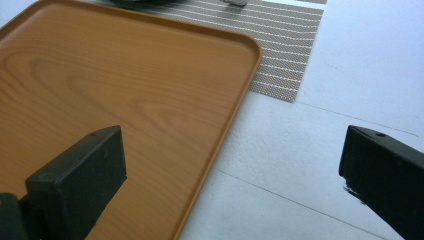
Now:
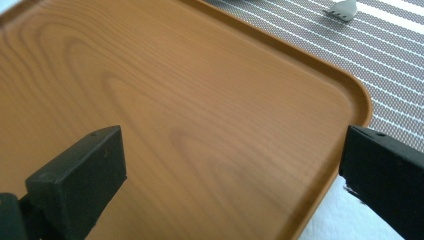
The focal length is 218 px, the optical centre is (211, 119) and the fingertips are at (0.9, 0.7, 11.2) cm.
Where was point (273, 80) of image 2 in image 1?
[199, 52]
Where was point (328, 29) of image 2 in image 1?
[231, 14]
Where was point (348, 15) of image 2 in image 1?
[241, 2]
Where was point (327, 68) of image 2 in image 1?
[231, 35]
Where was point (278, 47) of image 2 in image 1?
[199, 31]
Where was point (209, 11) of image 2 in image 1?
[144, 18]
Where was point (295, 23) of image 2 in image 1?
[208, 15]
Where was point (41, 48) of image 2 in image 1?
[9, 73]
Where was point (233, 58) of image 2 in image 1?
[168, 45]
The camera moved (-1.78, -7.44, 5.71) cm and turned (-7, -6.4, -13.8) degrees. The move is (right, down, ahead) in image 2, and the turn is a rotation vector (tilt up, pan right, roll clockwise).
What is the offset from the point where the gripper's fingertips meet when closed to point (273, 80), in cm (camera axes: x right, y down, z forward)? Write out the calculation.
Same point in image 1: (199, 52)
Lens distortion: small
Without the rotation = (199, 52) rotated by (7, 6.4, 13.8) degrees = (244, 23)
Parallax in y = 23 - 80 = -57 px
Pixels from centre = 23 - 119 = -96 px
Depth = (focal length · move down - pixels from centre · move ahead) / parallax = (218 · (-7.44) - (-96) · 5.71) / (-57) = (-1621.92 - (-548.16)) / (-57) = -1073.76 / (-57) = 18.8 cm
Right of the camera = (x - centre x) · depth / focal length = (273 - 211) · 18.8 / 218 = 5.3 cm
Down from the camera = (y - centre y) · depth / focal length = (80 - 119) · 18.8 / 218 = -3.4 cm
Offset = (right, down, depth) - fingertips = (5.3, -3.4, 18.8) - (0.9, 0.7, 11.2) = (4.4, -4.1, 7.6) cm
Would closing now pinch that exact spot? no
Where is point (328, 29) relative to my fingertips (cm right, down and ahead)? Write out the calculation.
Same point in image 1: (231, 14)
Lens distortion: small
Without the rotation = (231, 14) rotated by (7, 6.4, 13.8) degrees = (288, -12)
Parallax in y = -12 - 29 = -41 px
Pixels from centre = -12 - 119 = -131 px
Depth = (focal length · move down - pixels from centre · move ahead) / parallax = (218 · (-7.44) - (-131) · 5.71) / (-41) = (-1621.92 - (-748.01)) / (-41) = -873.91 / (-41) = 21.3 cm
Right of the camera = (x - centre x) · depth / focal length = (328 - 211) · 21.3 / 218 = 11.4 cm
Down from the camera = (y - centre y) · depth / focal length = (29 - 119) · 21.3 / 218 = -8.8 cm
Offset = (right, down, depth) - fingertips = (11.4, -8.8, 21.3) - (0.9, 0.7, 11.2) = (10.5, -9.5, 10.1) cm
Would closing now pinch that exact spot? no
